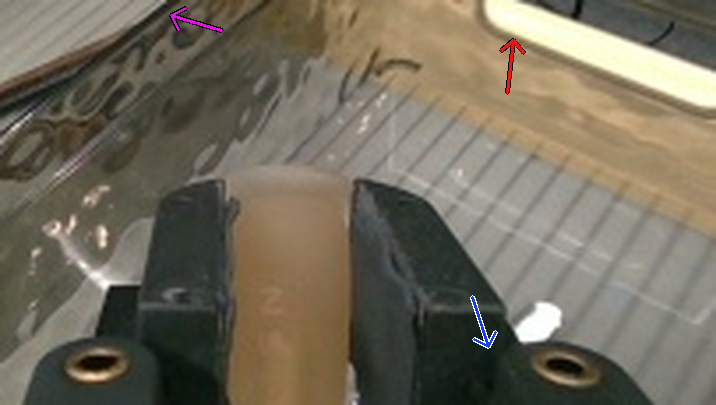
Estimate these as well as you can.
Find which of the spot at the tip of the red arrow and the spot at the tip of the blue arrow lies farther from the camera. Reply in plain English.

Of the spot at the tip of the red arrow and the spot at the tip of the blue arrow, the one farther from the camera is the spot at the tip of the red arrow.

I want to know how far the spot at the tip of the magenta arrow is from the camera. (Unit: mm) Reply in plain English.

The spot at the tip of the magenta arrow lies at roughly 216 millimetres from the camera.

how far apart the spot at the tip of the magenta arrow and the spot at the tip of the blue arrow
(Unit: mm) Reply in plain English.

The vector from the spot at the tip of the magenta arrow to the spot at the tip of the blue arrow has a length of 172 millimetres.

